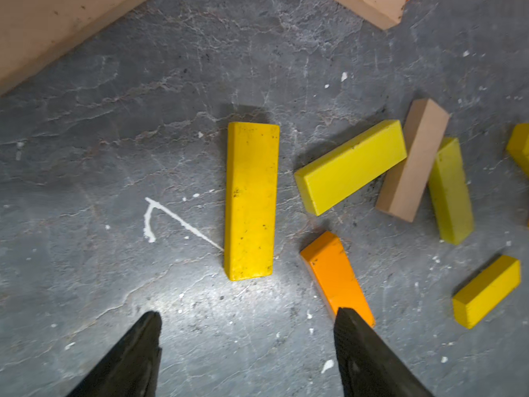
The Euclidean distance from the gripper fingertips to the yellow block seen at x=250, y=201 is 0.073m.
